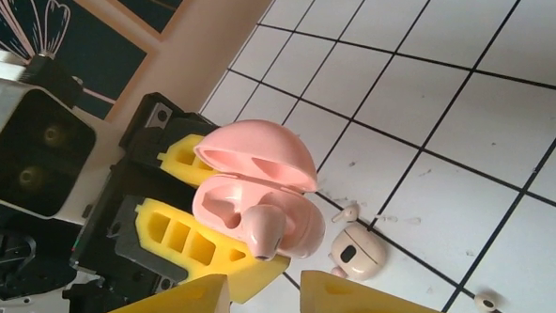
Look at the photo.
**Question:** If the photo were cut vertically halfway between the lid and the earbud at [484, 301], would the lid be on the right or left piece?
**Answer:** left

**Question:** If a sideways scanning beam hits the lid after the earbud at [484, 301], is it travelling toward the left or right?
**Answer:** left

